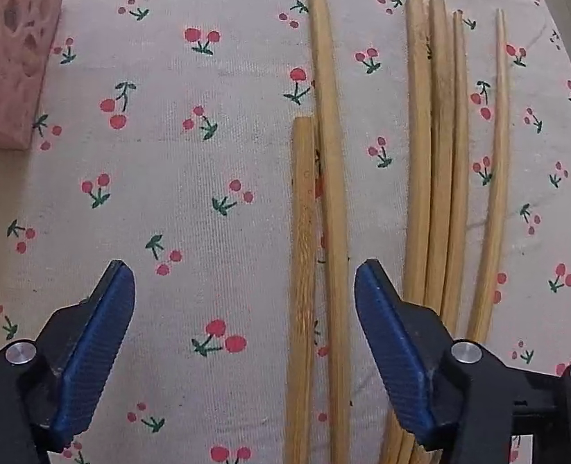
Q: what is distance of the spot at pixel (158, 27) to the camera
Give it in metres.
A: 0.147 metres
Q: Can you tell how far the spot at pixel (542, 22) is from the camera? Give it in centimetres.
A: 18.5 centimetres
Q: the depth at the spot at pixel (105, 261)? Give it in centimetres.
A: 13.6 centimetres
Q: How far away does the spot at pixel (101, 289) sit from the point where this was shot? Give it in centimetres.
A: 9.7 centimetres
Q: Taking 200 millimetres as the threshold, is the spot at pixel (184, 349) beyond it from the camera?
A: no
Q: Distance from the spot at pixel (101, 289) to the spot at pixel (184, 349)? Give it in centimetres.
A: 4.9 centimetres
